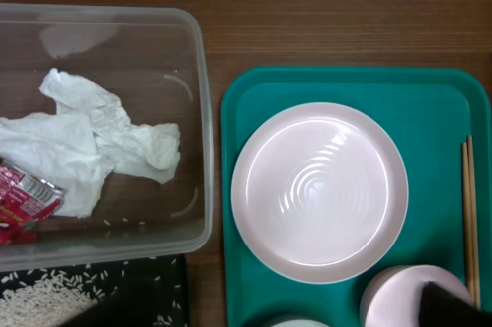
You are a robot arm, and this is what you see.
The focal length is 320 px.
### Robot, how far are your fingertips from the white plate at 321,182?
10.1 in

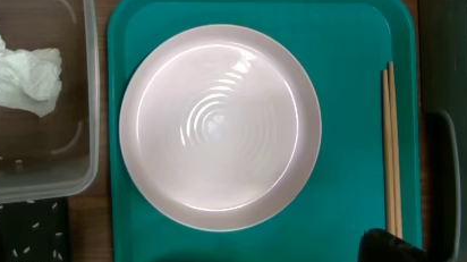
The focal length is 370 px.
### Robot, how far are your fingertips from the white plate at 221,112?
10.2 in

